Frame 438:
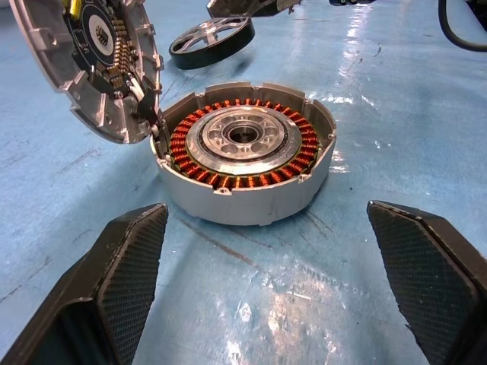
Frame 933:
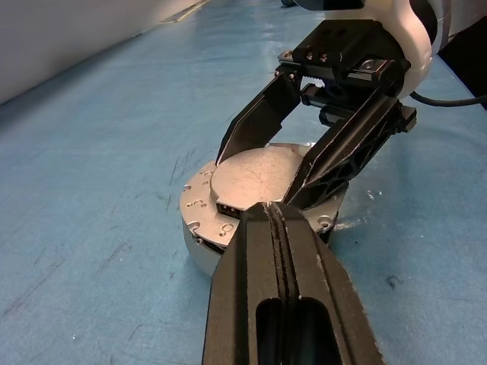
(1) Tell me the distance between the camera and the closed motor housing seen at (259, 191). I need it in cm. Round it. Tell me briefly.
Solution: Approximately 15 cm.
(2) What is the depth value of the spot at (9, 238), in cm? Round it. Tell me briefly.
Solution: Maybe 24 cm.
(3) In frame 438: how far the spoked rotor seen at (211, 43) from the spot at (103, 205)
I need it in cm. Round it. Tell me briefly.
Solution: I'd say 18 cm.
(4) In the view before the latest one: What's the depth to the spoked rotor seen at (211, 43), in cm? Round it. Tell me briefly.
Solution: Around 27 cm.
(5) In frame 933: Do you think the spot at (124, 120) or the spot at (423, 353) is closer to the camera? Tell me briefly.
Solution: The spot at (423, 353) is nearer.
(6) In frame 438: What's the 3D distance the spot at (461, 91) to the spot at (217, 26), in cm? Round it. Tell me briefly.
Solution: Just about 22 cm.
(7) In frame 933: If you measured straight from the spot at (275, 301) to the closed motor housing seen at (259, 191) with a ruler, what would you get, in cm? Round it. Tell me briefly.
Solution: Straight line: 9 cm.
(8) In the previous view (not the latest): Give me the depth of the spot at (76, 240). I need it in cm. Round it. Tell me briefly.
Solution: Maybe 14 cm.
